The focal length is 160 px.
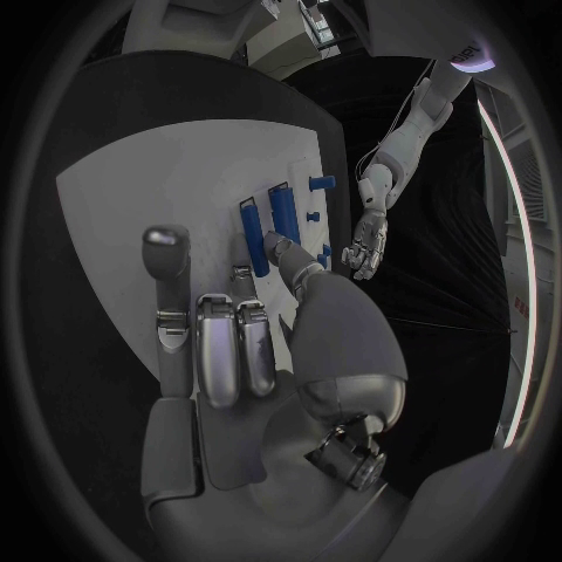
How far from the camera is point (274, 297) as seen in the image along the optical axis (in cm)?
19.8

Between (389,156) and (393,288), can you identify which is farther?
(393,288)

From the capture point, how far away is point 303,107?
23.4 cm

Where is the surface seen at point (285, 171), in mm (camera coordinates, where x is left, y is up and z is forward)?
(-10, 116, 191)

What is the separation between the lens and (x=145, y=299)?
79 millimetres

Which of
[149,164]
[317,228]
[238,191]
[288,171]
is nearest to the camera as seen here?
[149,164]

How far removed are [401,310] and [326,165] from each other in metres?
0.705

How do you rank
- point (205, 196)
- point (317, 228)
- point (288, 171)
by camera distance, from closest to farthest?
point (205, 196) → point (288, 171) → point (317, 228)

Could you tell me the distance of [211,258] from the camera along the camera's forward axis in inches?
4.72

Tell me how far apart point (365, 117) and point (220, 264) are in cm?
146.6

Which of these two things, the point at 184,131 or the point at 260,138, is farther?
the point at 260,138

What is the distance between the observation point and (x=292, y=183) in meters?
0.205

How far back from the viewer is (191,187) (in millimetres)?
99

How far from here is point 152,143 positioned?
0.069 metres

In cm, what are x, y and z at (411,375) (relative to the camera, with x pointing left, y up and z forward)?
(-68.6, -38.9, 57.6)

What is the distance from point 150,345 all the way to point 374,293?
2.958ft

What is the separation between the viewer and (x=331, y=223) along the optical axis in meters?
0.379

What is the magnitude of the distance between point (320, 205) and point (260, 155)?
175mm

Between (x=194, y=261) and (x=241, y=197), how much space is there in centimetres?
6.7

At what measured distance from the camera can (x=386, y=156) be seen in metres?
0.314

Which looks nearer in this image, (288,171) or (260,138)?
(260,138)

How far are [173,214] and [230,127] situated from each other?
8.8 cm

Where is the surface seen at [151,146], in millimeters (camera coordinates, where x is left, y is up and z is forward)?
(83, 70, 69)
